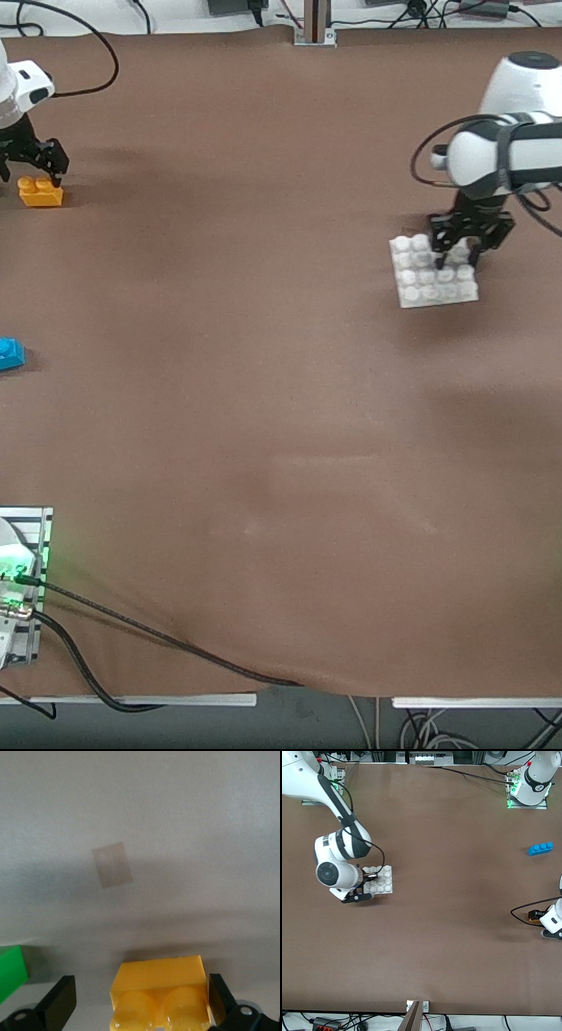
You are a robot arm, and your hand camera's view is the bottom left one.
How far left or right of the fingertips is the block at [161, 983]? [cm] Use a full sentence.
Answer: Seen from the wrist camera, the block at [161, 983] is offset from the fingertips by 1.3 centimetres right.
